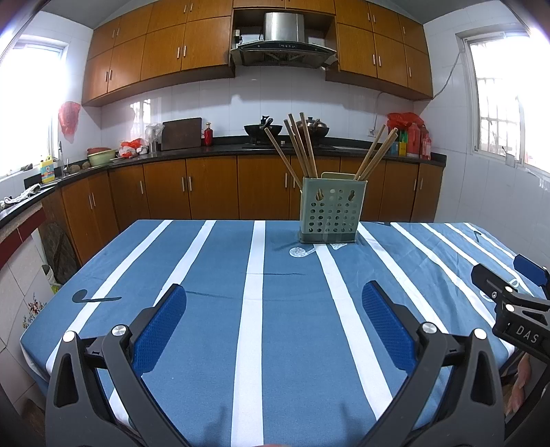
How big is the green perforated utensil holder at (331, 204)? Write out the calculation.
Real span ≈ 15.9 cm
Opposite edges: (330, 243), (335, 173)
Apparent span = √((335 - 330)² + (243 - 173)²) = 70 px
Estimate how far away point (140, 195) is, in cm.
147.6
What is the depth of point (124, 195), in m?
1.46
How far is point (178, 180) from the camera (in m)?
1.47
